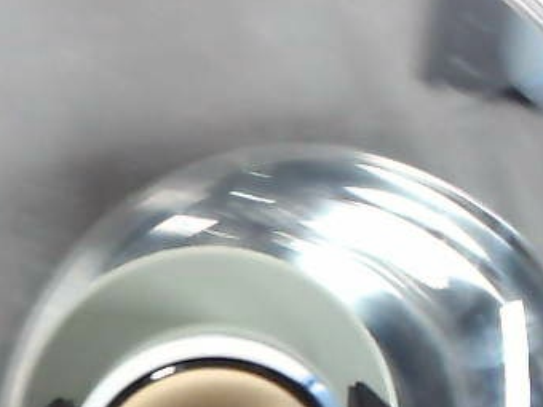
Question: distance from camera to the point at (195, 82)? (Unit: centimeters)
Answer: 46.0 centimeters.

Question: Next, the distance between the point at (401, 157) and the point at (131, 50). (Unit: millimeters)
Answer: 184 millimeters.

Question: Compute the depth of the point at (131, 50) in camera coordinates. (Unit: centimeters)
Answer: 45.9 centimeters.

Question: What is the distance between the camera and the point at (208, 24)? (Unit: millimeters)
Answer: 471 millimeters.

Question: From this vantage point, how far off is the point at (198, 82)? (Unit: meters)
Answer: 0.461 meters.

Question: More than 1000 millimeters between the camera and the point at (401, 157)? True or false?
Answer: False.

